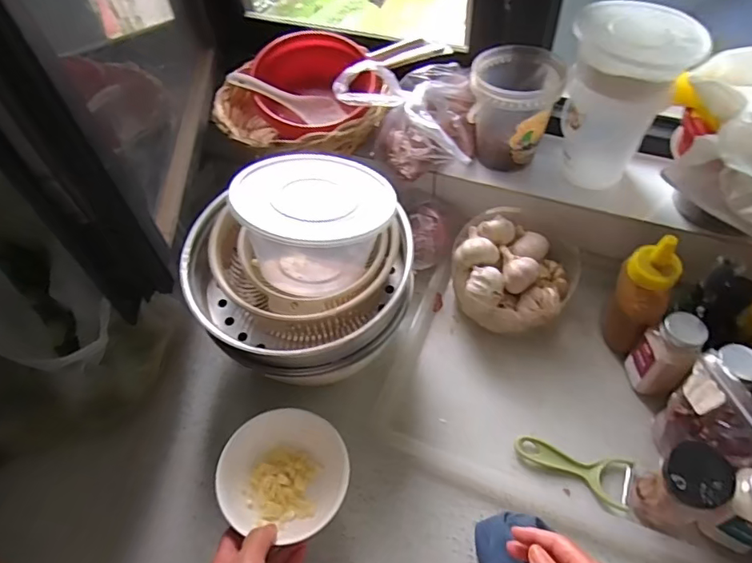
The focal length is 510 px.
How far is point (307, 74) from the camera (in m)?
0.699
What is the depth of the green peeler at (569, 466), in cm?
57.6
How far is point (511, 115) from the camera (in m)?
0.656
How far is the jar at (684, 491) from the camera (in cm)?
51.1
